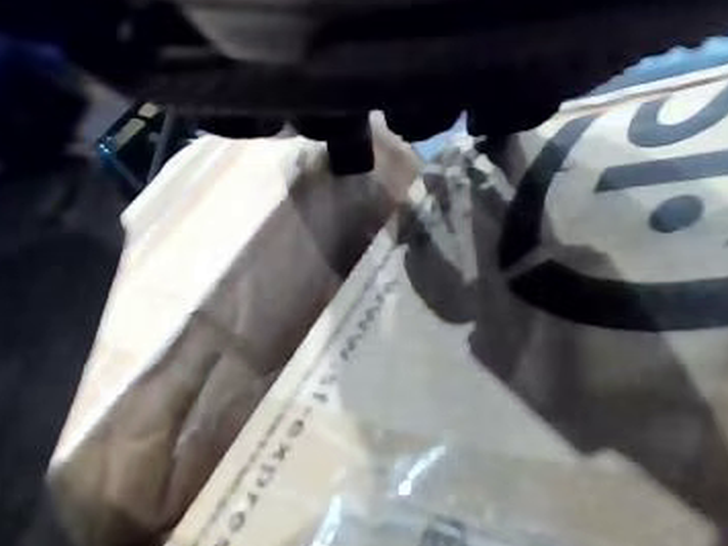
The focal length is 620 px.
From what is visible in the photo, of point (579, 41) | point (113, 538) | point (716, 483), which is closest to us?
point (579, 41)

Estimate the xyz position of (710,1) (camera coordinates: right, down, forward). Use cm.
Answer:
(3.1, -2.4, 5.6)

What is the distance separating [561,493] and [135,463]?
0.284ft

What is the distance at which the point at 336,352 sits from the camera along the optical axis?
142 mm

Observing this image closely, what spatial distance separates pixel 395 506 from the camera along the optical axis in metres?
0.12

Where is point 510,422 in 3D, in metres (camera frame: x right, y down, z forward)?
(0.027, 0.028, 0.119)

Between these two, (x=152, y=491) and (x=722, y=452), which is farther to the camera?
(x=152, y=491)

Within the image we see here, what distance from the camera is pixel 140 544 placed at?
0.13 metres

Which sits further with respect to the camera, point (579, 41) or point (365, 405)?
point (365, 405)

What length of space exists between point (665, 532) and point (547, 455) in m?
0.02

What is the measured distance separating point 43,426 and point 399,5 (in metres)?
0.05

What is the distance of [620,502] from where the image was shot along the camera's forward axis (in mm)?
105

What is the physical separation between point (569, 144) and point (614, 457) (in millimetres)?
76

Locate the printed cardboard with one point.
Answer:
[639, 358]

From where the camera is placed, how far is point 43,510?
0.06 m

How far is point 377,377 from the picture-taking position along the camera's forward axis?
0.439ft

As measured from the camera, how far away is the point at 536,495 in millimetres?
109

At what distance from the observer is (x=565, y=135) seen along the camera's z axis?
15.4cm
